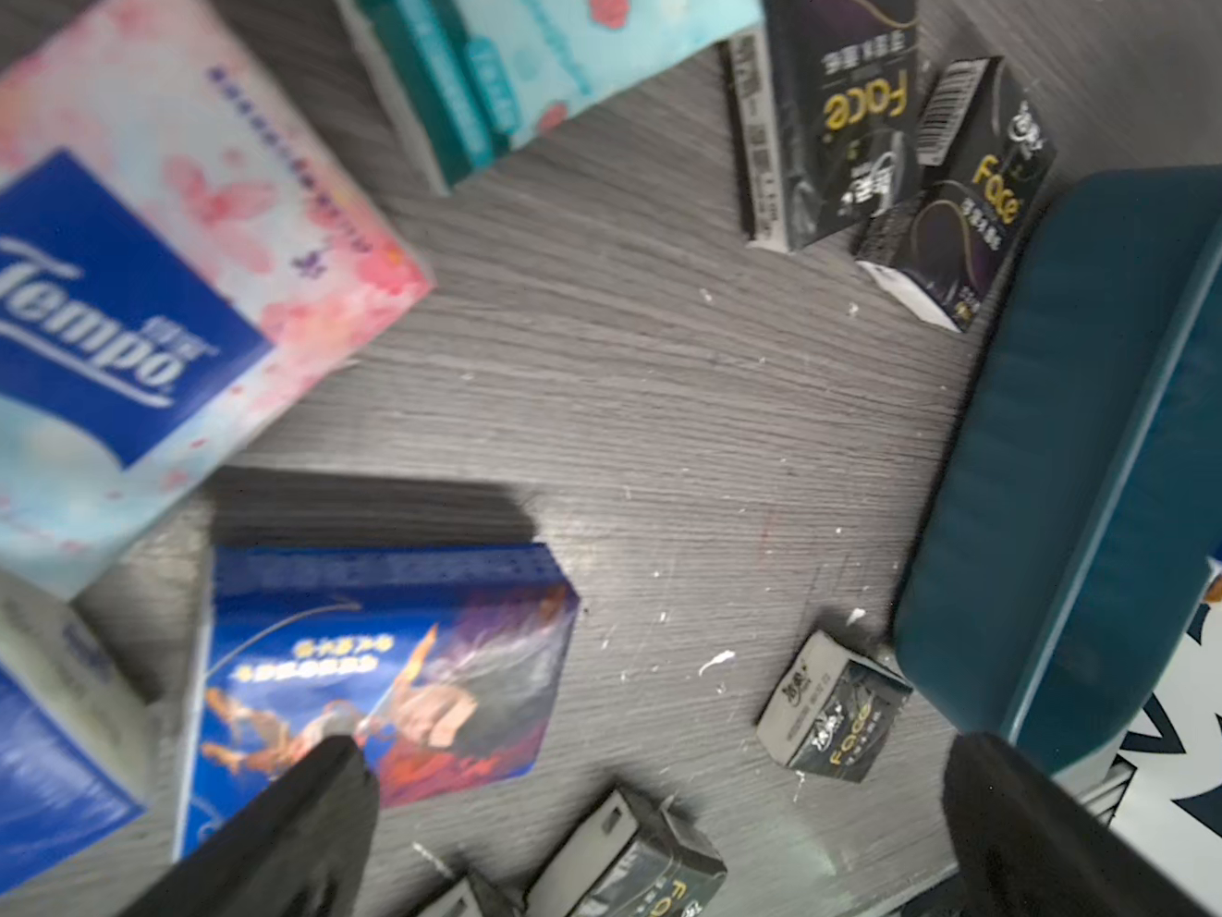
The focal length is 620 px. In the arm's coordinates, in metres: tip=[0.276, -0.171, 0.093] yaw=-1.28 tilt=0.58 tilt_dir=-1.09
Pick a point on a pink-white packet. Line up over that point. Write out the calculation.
Pink-white packet: at (62, 300)
Going straight down, the gripper lands at: (506, 577)
Error right in the picture ≈ -0.059 m
Error up in the picture ≈ 0.066 m
Picture right, in the arm's axes = (cos(yaw), sin(yaw)) = (cos(-1.28), sin(-1.28)) = (0.287, -0.958)
Picture up, in the arm's axes = (-sin(yaw), cos(yaw)) = (0.958, 0.287)
Move = error right · picture right + error up · picture up = -0.059 · (0.287, -0.958) + 0.066 · (0.958, 0.287) = (0.046, 0.075) m
Goal = tip + move = (0.276, -0.171) + (0.046, 0.075) = (0.322, -0.096) m
Distance to move = √(0.046² + 0.075²) = 0.088 m
Already lined up (within 0.02 m)? 0.088 ≥ 0.02, so no
